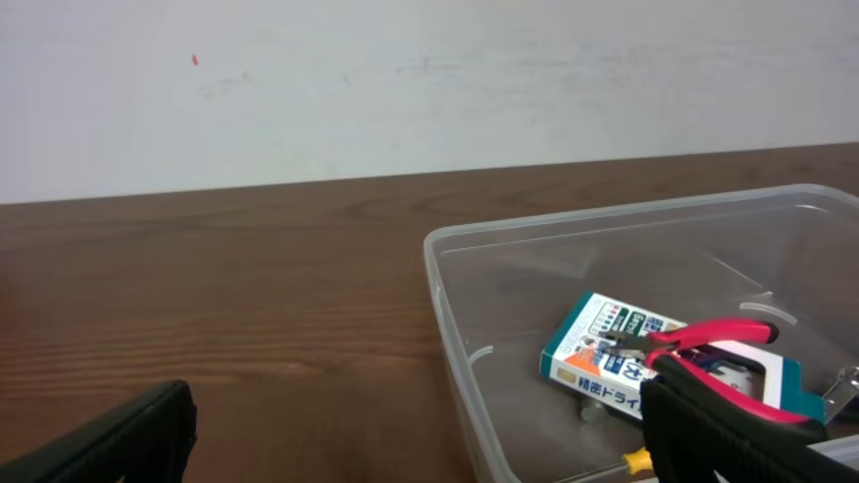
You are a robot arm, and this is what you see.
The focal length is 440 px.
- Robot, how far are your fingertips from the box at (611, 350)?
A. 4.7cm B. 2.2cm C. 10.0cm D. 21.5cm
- D
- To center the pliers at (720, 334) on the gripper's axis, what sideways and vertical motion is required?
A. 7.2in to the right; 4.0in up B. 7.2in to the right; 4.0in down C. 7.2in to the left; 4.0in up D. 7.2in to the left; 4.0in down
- B
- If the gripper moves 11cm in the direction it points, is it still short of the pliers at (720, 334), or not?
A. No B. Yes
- B
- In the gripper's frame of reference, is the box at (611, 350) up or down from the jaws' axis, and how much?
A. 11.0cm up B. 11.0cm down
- B
